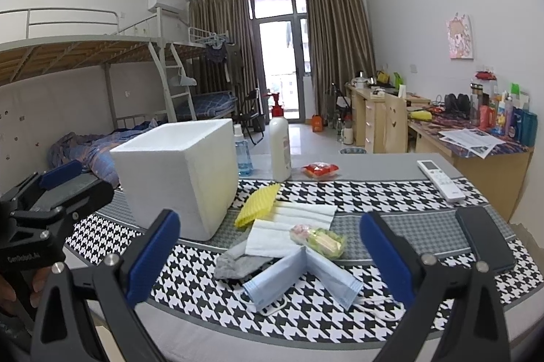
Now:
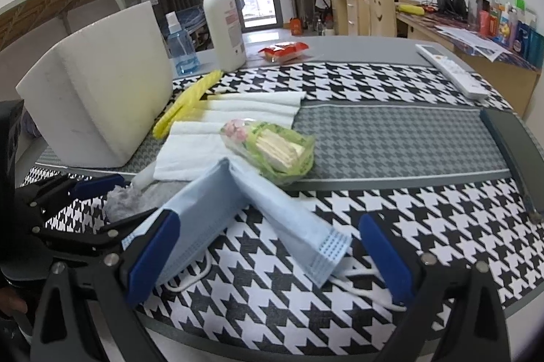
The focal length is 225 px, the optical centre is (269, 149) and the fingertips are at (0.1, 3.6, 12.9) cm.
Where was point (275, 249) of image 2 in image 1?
[323, 293]
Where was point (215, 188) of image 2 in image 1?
[296, 261]
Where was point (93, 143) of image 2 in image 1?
[191, 221]
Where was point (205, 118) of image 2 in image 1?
[275, 219]
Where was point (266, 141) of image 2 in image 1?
[321, 238]
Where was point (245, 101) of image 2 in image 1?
[298, 210]
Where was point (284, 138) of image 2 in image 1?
[330, 237]
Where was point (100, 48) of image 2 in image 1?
[205, 155]
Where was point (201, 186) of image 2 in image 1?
[291, 259]
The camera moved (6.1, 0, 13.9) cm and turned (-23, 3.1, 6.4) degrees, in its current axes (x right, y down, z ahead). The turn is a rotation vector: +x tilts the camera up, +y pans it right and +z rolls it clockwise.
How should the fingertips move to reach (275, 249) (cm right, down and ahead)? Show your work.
In image 1: (323, 293)
Lens distortion: too large to triangulate
Depth by eye ≈ 13.6 cm
Right of the camera ≈ 0.4 cm
Down from the camera ≈ 6.5 cm
Offset = (right, down, depth) - fingertips = (0.4, 6.5, 13.6) - (0.1, 3.6, 12.9) = (0.3, 2.9, 0.7) cm
Is that point where the fingertips would close? no
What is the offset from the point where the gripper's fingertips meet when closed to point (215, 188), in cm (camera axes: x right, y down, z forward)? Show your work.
In image 1: (296, 261)
Lens distortion: too large to triangulate
Depth by eye ≈ 13.3 cm
Right of the camera = (x - centre x) × depth / focal length = (215 - 269) × 13.3 / 225 = -3.2 cm
Down from the camera = (y - centre y) × depth / focal length = (188 - 149) × 13.3 / 225 = 2.3 cm
Offset = (right, down, depth) - fingertips = (-3.2, 2.3, 13.3) - (0.1, 3.6, 12.9) = (-3.3, -1.3, 0.4) cm
Is that point where the fingertips would close? maybe
